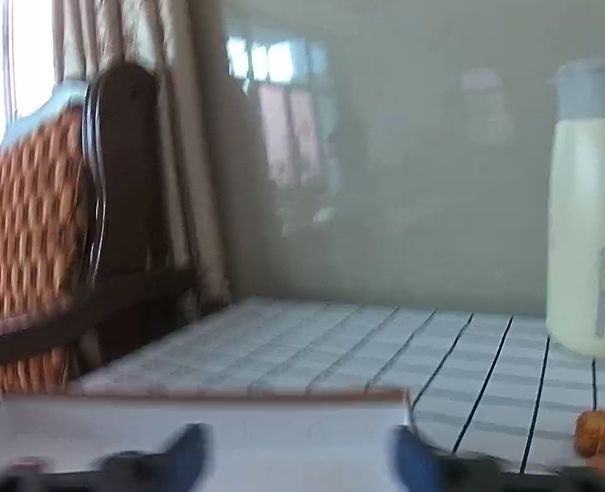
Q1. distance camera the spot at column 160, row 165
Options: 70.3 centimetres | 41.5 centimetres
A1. 70.3 centimetres

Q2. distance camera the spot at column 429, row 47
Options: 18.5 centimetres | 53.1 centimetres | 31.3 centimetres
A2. 53.1 centimetres

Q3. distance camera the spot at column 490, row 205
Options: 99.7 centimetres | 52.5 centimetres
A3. 52.5 centimetres

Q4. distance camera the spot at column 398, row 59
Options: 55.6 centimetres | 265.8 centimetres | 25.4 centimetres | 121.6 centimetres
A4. 55.6 centimetres

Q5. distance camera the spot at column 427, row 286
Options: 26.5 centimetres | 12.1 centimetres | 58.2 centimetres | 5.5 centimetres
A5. 58.2 centimetres

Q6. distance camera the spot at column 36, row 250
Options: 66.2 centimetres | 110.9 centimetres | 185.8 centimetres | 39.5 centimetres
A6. 66.2 centimetres

